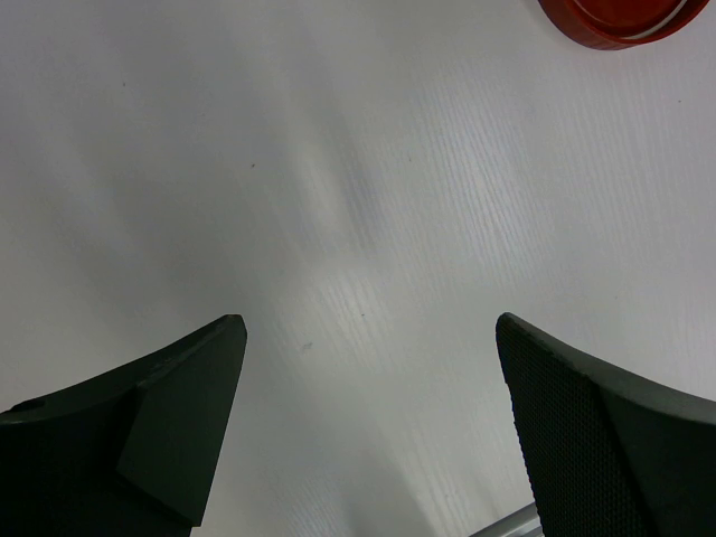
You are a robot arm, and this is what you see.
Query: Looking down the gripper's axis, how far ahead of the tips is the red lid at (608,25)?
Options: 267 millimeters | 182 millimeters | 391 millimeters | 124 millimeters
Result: 182 millimeters
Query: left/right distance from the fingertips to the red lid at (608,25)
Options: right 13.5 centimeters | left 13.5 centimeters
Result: right 13.5 centimeters
